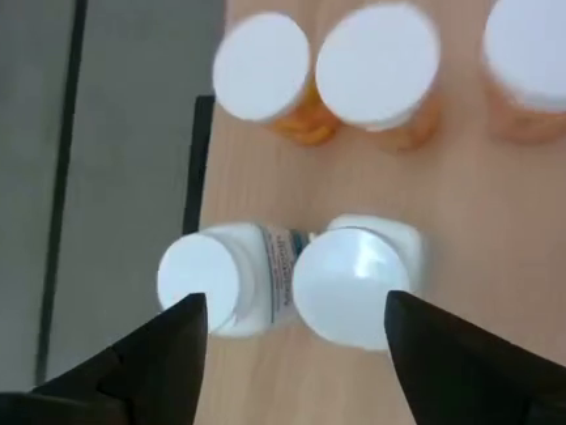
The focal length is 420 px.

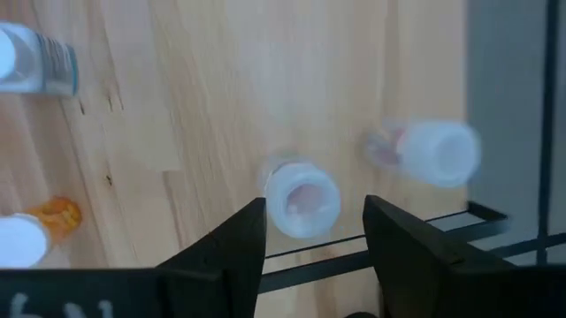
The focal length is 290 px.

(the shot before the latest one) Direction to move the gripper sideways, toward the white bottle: left.
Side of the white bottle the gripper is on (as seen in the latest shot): right
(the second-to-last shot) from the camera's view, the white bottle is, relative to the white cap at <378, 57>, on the left.
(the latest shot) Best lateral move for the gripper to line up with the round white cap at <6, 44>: left.
